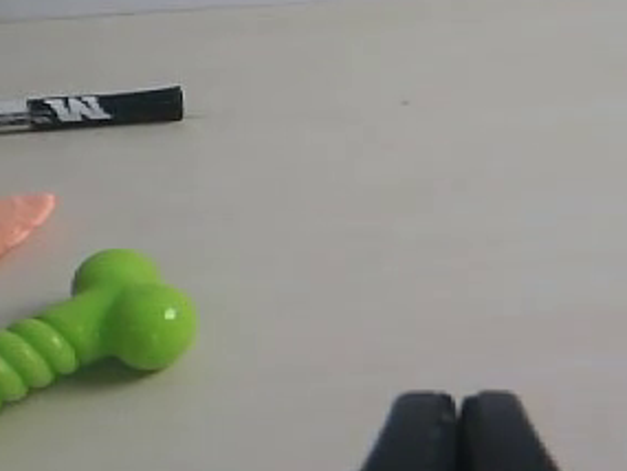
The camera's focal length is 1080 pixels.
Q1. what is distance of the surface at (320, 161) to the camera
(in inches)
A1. 21

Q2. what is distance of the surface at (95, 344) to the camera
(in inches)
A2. 16

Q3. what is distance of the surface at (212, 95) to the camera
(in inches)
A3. 24

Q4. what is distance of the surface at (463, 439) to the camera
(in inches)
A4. 4

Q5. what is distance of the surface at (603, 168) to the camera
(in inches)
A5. 20

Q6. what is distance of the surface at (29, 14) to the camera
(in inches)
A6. 27

